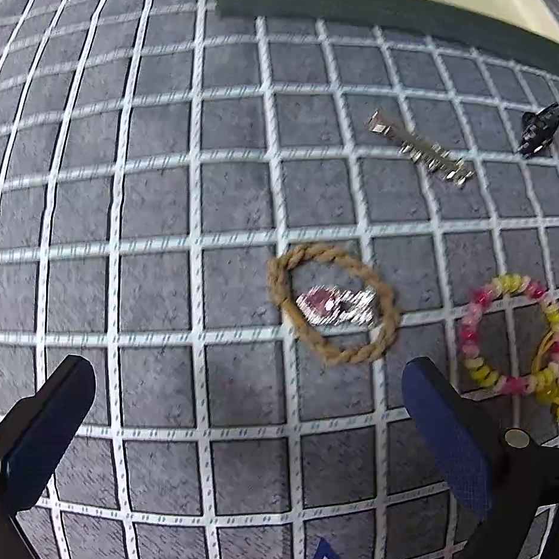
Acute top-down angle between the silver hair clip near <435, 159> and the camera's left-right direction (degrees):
28 deg
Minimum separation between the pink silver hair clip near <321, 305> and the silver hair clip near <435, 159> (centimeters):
7.4 centimeters
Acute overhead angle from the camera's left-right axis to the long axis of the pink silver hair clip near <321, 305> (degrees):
1 deg
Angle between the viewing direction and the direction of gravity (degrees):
12 deg
